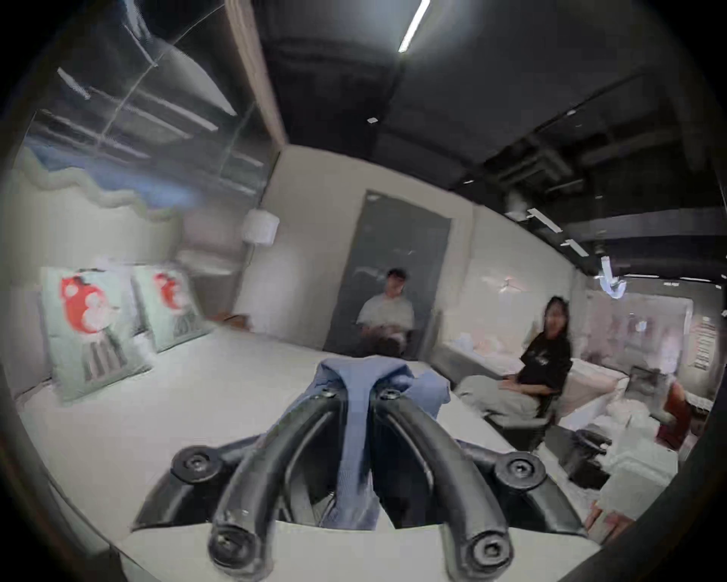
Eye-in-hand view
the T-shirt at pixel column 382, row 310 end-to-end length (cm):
50
